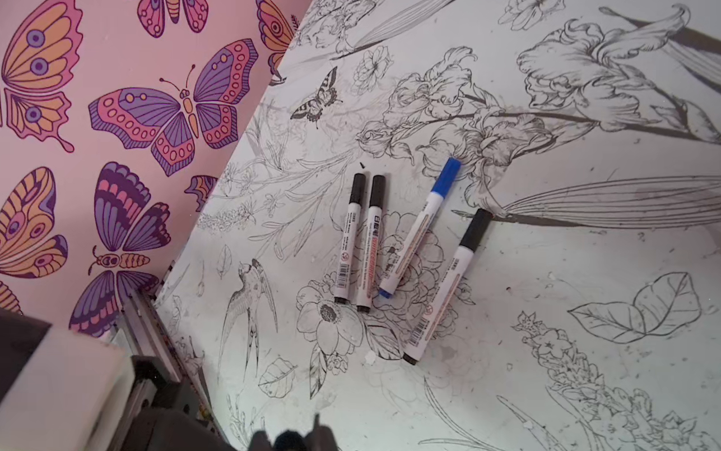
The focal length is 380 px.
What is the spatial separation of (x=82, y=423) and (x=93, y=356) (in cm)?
1.5

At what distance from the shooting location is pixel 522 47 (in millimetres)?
394

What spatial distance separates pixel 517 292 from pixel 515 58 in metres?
0.210

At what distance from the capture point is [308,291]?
0.426 m

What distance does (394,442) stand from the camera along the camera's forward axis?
1.066 feet

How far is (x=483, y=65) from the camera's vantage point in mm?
411

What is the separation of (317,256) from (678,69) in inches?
12.84

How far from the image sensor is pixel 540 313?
0.309 meters

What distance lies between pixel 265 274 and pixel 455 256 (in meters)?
0.242

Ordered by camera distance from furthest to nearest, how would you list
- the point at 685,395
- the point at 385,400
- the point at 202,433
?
the point at 385,400 > the point at 685,395 > the point at 202,433

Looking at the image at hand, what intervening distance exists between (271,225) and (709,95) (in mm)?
405

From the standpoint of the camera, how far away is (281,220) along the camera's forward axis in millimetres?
489

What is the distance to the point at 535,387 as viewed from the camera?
0.293 metres

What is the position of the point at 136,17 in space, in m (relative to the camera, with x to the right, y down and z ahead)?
(-0.325, -0.284, 0.505)

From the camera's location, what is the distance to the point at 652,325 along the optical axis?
0.910 ft

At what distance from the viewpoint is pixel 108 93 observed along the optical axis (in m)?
0.509

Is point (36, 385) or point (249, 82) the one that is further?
point (249, 82)

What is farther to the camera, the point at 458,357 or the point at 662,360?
the point at 458,357

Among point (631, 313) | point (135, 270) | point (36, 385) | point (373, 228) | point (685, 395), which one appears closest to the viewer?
point (36, 385)

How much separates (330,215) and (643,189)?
0.271 metres

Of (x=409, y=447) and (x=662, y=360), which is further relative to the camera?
(x=409, y=447)

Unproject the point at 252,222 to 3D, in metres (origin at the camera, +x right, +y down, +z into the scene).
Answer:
(-0.156, -0.003, 0.520)

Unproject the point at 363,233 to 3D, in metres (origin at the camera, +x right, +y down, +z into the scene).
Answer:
(0.000, 0.009, 0.415)
